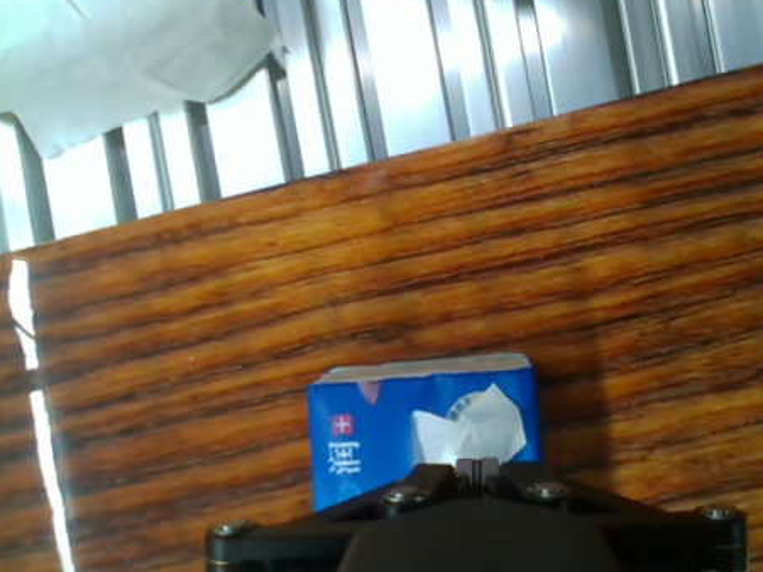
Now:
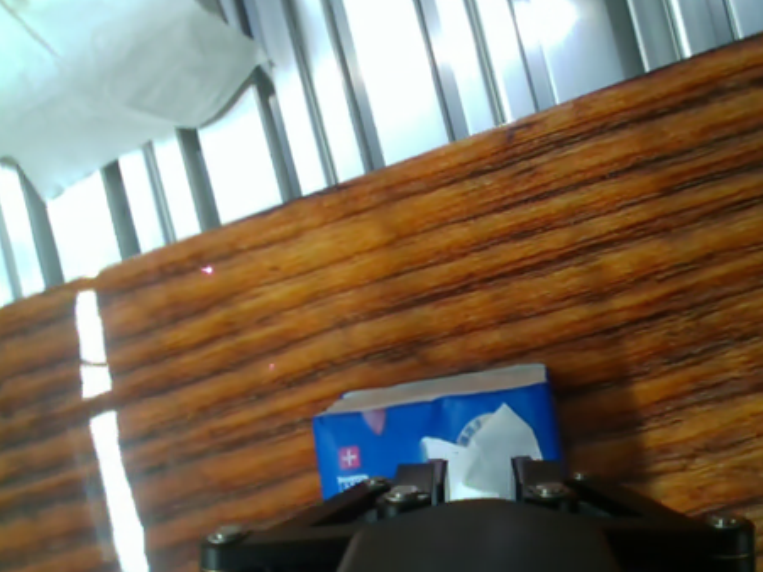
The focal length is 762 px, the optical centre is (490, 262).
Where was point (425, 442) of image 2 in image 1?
[416, 416]
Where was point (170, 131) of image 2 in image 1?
[178, 103]
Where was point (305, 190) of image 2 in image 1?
[308, 172]
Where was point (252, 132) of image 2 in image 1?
[261, 112]
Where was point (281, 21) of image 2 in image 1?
[298, 11]
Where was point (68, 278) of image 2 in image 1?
[59, 236]
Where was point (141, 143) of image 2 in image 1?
[147, 112]
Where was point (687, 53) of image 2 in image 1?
[675, 80]
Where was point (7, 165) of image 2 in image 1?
[6, 120]
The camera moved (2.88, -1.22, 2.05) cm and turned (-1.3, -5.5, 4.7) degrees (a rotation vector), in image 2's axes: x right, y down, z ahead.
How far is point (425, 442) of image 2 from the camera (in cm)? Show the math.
In image 1: (416, 416)
Lens distortion: small
With the camera's turn undone = (416, 416) rotated by (1.3, 5.5, -4.7) degrees = (501, 400)
Disparity in x = 501 − 425 = 76 px
Pixels from centre = 501 − 490 = 11 px
Depth = (focal length × move right − pixels from centre × move ahead) ÷ disparity = (762 × 2.88 − 11 × 2.05) ÷ 76 = (2194.56 − 22.55) ÷ 76 = 2172.01 ÷ 76 = 28.6 cm
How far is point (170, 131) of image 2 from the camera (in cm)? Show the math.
In image 1: (178, 103)
Lens distortion: small
With the camera's turn undone = (178, 103) rotated by (1.3, 5.5, -4.7) degrees = (247, 113)
Disparity in x = 247 − 170 = 77 px
Pixels from centre = 247 − 490 = -243 px
Depth = (focal length × move right − pixels from centre × move ahead) ÷ disparity = (762 × 2.88 − (-243) × 2.05) ÷ 77 = (2194.56 − (-498.15)) ÷ 77 = 2692.71 ÷ 77 = 35.0 cm
